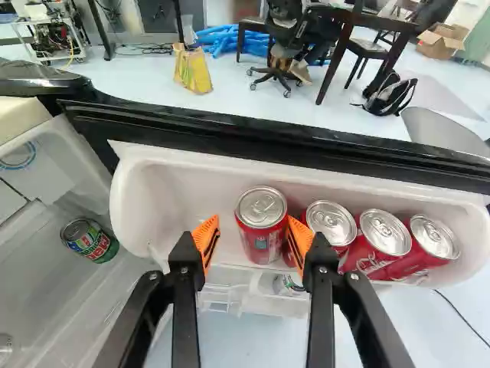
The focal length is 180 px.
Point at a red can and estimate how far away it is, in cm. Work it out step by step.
Pixel: (262, 231)
Opposite edges: (238, 225), (285, 225)
Span in the image = 285 - 238 = 47 px
True span ≈ 4.7 cm
Depth = focal length · true span / span in the image = 180 · 4.7 / 47 = 18.0 cm
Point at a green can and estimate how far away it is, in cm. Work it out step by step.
Pixel: (91, 241)
Opposite edges: (67, 224), (113, 257)
Span in the image = √((113 - 67)² + (257 - 224)²) = 57 px
True span ≈ 11.9 cm
Depth = focal length · true span / span in the image = 180 · 11.9 / 57 = 37.6 cm
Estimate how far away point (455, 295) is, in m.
0.887
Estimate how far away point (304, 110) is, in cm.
187.0
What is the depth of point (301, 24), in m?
1.587
